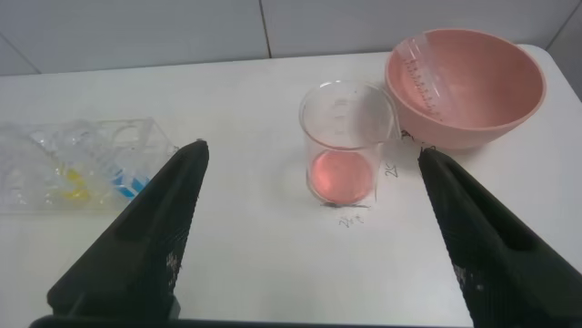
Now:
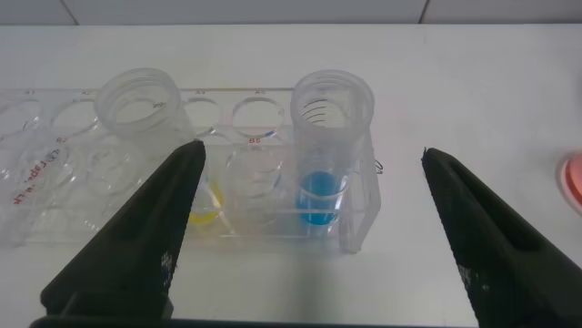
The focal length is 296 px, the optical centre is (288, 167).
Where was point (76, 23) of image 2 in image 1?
[39, 72]
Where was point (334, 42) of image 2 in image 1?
[202, 77]
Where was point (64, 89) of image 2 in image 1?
[23, 121]
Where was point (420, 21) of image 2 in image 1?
[270, 56]
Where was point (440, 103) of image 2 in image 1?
[256, 118]
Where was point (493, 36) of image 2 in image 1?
[317, 65]
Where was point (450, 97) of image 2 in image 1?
[264, 114]
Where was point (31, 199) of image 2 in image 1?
out of view
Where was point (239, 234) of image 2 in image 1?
[103, 207]
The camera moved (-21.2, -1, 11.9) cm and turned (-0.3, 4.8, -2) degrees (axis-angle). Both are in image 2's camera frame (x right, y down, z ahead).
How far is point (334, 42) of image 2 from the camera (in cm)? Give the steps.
In image 1: (202, 77)
Lens distortion: small
Without the rotation = (202, 77) rotated by (0.3, -4.8, 2) degrees = (178, 69)
Shift in x = 178 − 334 = -156 px
Pixels from centre = 178 − 288 = -110 px
Depth = (focal length × move right − pixels from centre × move ahead) ÷ shift = (296 × (-21.2) − (-110) × 11.9) ÷ (-156) = (-6275.2 − (-1309)) ÷ (-156) = -4966.2 ÷ (-156) = 31.8 cm
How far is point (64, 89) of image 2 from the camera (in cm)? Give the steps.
In image 1: (23, 121)
Lens distortion: small
Without the rotation = (23, 121) rotated by (0.3, -4.8, 2) degrees = (-24, 105)
Shift in x = -24 − 64 = -88 px
Pixels from centre = -24 − 288 = -312 px
Depth = (focal length × move right − pixels from centre × move ahead) ÷ shift = (296 × (-21.2) − (-312) × 11.9) ÷ (-88) = (-6275.2 − (-3712.8)) ÷ (-88) = -2562.4 ÷ (-88) = 29.1 cm
